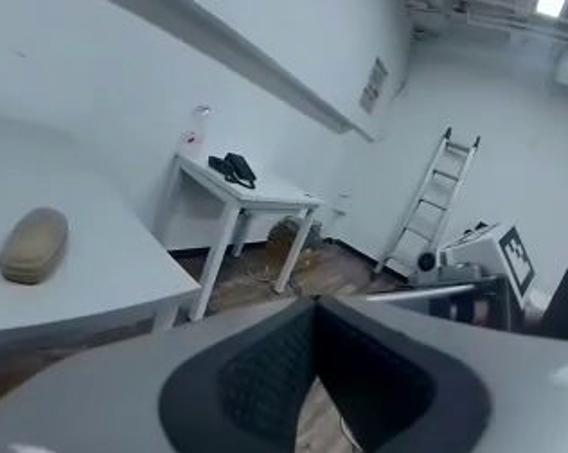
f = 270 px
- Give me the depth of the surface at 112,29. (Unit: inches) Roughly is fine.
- 33 in.
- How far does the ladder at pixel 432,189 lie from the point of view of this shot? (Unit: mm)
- 2710 mm.
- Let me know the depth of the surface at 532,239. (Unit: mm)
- 2163 mm.
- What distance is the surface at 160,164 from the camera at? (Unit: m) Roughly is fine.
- 1.37 m.
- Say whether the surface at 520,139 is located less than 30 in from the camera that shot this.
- Nope.
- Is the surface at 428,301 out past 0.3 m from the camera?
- Nope.
